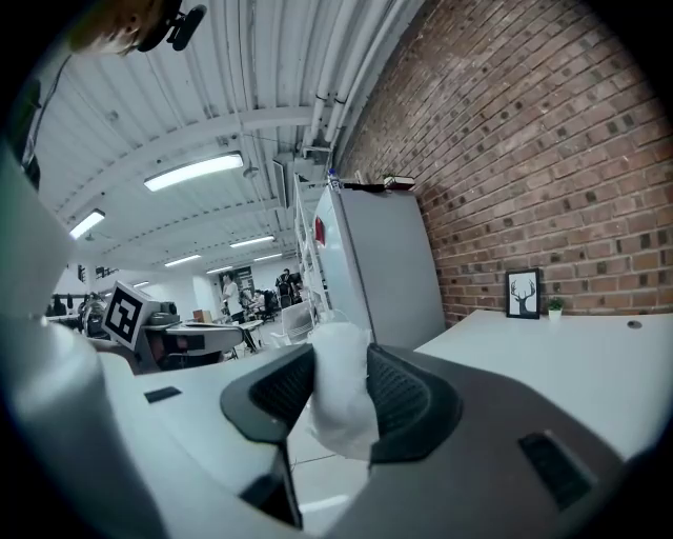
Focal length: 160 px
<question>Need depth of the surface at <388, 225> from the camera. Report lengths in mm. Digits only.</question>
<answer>783</answer>
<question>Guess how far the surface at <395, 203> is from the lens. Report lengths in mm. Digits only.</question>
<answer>818</answer>
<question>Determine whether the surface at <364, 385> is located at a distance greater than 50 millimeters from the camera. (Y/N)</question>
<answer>Y</answer>
